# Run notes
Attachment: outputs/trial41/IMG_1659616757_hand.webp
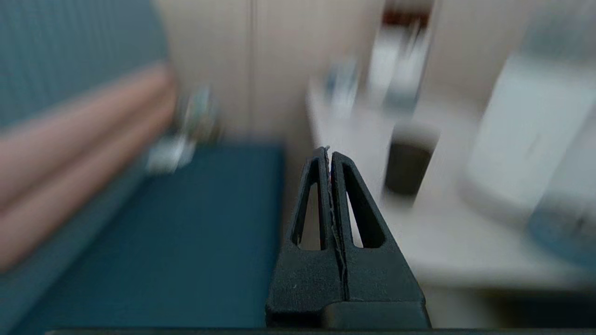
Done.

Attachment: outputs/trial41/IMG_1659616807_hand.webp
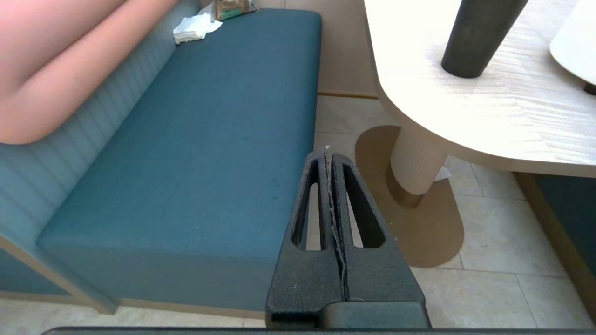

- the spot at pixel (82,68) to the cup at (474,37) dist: 26.0 inches
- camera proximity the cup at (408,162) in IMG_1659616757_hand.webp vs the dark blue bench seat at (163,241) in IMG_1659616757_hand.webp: the cup
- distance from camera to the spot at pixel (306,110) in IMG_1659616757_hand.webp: 61.1 inches
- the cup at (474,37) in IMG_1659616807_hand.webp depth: 16.0 inches
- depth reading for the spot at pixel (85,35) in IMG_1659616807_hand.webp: 23.1 inches
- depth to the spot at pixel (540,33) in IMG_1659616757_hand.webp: 18.1 inches
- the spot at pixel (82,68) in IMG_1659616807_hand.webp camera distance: 22.4 inches
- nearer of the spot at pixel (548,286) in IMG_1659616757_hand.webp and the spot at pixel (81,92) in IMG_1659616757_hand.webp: the spot at pixel (548,286) in IMG_1659616757_hand.webp
